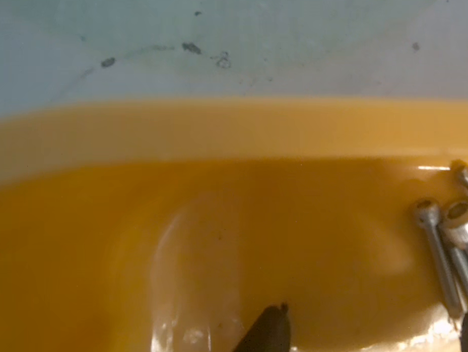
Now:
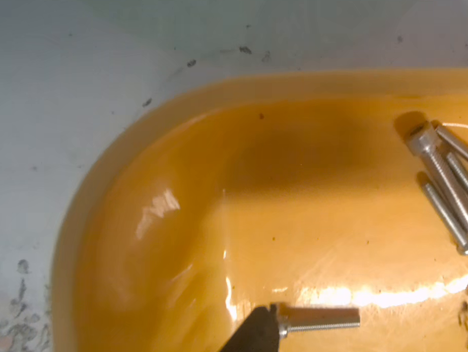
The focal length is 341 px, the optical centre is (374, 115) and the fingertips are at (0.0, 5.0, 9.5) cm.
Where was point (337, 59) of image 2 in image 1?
[327, 69]
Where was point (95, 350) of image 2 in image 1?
out of view
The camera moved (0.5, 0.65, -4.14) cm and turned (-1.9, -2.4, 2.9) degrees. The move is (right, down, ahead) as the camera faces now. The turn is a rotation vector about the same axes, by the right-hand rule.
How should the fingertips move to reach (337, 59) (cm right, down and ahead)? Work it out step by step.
In image 1: (327, 69)
Lens distortion: small
Corrected for the turn = (327, 69) rotated by (1.9, 2.4, -2.9) degrees = (339, 60)
Parallax in x = 339 - 337 = 2 px, too small to triangulate
Depth ≈ 13.8 cm
Right of the camera ≈ -1.5 cm
Down from the camera ≈ -2.1 cm
Offset = (right, down, depth) - fingertips = (-1.5, -2.1, 13.8) - (0.0, 5.0, 9.5) = (-1.5, -7.1, 4.3) cm
Would the fingertips close on that exact spot? no
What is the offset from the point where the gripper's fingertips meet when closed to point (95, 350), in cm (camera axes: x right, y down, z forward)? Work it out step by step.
In image 1: out of view, so can't triangulate
Depth ≈ 8.1 cm
Right of the camera ≈ -6.7 cm
Down from the camera ≈ 5.2 cm
Offset = (right, down, depth) - fingertips = (-6.7, 5.2, 8.1) - (0.0, 5.0, 9.5) = (-6.7, 0.2, -1.4) cm
Would the fingertips close on that exact spot? no
